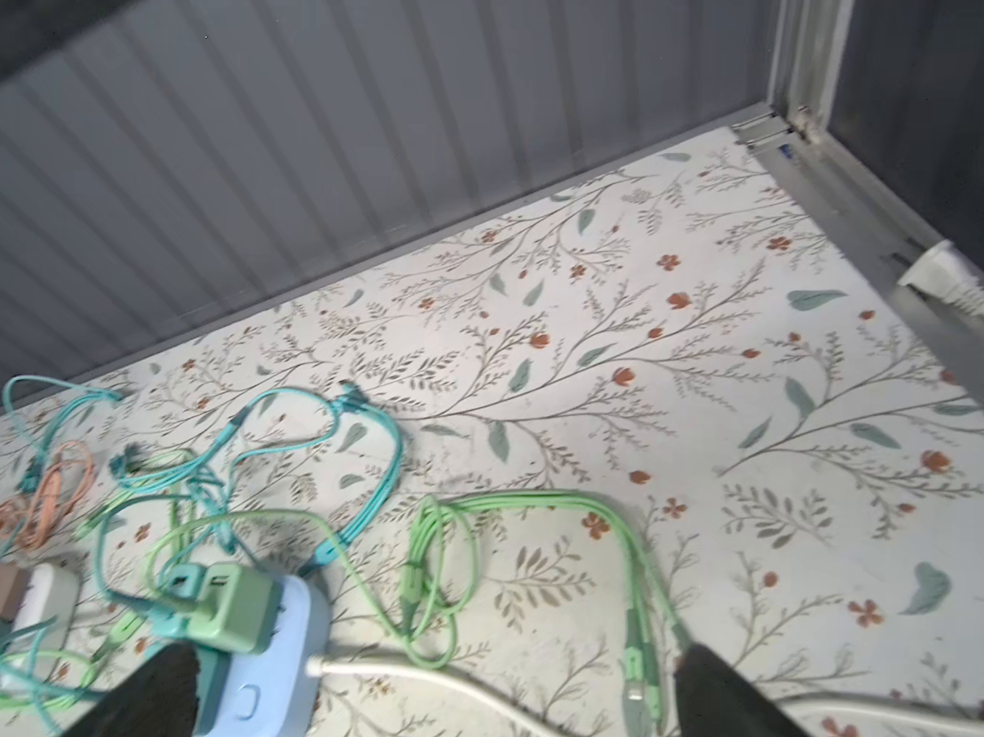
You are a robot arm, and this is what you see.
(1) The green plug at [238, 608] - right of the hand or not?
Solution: no
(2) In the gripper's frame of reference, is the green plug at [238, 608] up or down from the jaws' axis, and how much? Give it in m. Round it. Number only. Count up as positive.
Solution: -0.15
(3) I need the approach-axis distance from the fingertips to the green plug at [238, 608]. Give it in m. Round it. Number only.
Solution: 0.15
